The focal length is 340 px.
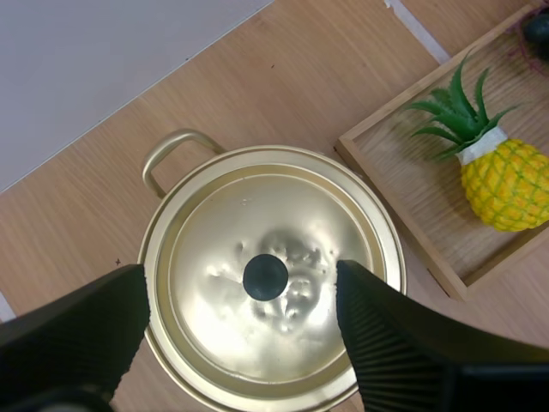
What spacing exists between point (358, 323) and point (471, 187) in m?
0.19

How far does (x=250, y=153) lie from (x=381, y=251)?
106 millimetres

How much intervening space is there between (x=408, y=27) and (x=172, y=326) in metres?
0.32

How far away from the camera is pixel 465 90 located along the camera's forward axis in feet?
0.95

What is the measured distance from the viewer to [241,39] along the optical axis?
31.4 centimetres

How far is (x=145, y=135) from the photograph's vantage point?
1.004ft

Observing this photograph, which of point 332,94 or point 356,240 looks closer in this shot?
point 356,240

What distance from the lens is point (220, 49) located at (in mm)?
314

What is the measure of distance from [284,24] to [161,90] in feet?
0.43

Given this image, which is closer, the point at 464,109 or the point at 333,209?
the point at 333,209

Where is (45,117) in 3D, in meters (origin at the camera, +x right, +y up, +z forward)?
(-0.188, 0.070, 0.264)

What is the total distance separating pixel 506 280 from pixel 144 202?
31.7 cm

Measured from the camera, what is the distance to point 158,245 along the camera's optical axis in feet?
0.70

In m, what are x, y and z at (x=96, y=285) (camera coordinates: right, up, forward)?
(-0.053, -0.023, 0.094)

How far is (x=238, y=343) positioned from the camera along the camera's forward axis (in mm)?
208

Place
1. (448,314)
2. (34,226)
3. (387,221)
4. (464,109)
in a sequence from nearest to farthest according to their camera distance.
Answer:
(387,221), (464,109), (448,314), (34,226)

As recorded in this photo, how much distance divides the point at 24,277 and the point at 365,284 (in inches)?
12.65

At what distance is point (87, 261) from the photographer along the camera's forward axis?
29.2cm

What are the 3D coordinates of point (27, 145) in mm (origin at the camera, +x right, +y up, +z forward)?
(-212, 50, 277)

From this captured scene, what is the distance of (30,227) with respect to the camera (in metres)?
0.30

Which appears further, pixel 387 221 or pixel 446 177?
pixel 446 177

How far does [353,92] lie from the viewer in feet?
0.99

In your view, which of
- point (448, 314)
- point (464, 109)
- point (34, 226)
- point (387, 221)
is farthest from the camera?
point (34, 226)
